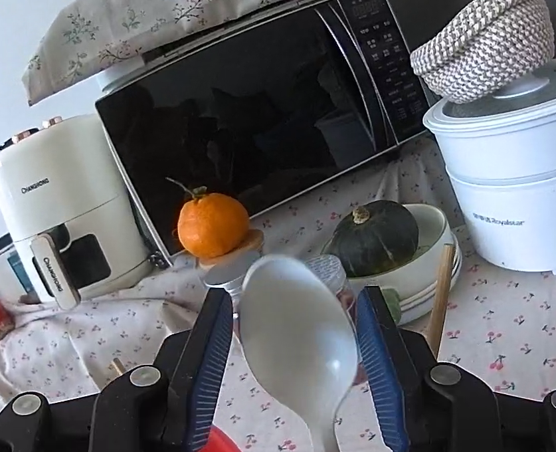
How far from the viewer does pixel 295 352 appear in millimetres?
127

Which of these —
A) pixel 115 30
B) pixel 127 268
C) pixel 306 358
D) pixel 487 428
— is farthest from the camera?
pixel 127 268

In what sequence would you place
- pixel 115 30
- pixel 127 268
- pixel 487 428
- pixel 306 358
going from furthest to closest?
pixel 127 268, pixel 115 30, pixel 306 358, pixel 487 428

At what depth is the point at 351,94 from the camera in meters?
0.548

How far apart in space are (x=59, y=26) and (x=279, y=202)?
0.390 m

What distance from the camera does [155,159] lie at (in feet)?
1.728

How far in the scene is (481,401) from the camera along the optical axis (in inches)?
2.75

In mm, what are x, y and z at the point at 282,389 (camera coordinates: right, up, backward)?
(1, -52, -124)

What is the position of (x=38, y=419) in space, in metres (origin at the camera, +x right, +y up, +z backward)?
(-0.050, -0.041, -0.068)

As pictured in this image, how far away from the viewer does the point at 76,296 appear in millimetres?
553

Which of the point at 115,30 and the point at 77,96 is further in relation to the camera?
the point at 77,96

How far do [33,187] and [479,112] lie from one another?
610 mm

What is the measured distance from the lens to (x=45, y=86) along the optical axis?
16.60 inches

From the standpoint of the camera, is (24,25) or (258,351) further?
(24,25)

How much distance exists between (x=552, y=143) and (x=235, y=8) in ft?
1.362

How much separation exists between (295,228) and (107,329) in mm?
327

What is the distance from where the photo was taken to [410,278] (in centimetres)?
37.6

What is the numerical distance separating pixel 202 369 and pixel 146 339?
1.737 feet

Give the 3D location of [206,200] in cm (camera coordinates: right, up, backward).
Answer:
(-8.0, 2.8, -45.4)

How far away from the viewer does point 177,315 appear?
23.01 inches

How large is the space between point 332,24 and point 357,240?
1.016ft

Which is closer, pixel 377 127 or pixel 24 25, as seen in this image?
pixel 377 127

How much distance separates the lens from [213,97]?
0.520m
